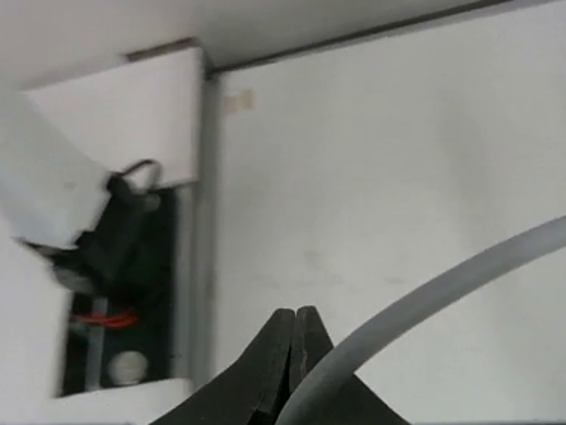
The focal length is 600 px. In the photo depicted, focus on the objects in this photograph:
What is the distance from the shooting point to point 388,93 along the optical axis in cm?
59.9

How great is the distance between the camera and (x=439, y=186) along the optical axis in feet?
1.730

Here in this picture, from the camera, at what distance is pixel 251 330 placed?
511 millimetres

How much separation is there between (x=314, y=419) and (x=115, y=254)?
1.334 ft

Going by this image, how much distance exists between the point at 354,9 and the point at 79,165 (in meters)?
0.409

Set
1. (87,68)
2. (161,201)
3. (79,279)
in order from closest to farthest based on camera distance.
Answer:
(79,279) < (161,201) < (87,68)

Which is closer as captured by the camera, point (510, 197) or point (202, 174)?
point (510, 197)

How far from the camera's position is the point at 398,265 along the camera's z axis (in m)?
0.501

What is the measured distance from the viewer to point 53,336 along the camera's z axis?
1.848 ft

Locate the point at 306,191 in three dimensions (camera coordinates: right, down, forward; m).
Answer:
(0.023, -0.020, 0.568)

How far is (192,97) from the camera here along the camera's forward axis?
26.40 inches

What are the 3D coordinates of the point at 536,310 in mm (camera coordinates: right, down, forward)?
(195, 76, 446)

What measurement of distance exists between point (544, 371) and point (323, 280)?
191 millimetres

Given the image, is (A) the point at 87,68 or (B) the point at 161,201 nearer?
(B) the point at 161,201

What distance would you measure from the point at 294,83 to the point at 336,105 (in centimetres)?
6.0

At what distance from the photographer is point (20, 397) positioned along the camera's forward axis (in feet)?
1.768

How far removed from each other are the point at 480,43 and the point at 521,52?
4.2 centimetres

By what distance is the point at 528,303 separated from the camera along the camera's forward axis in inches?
17.73

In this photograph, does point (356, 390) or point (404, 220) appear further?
point (404, 220)

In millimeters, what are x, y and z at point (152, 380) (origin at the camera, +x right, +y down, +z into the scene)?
(-111, 143, 507)

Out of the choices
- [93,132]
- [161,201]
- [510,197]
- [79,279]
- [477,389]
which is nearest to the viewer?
[477,389]

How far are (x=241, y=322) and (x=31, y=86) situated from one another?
453 mm

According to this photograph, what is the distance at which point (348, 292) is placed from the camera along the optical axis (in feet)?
1.646
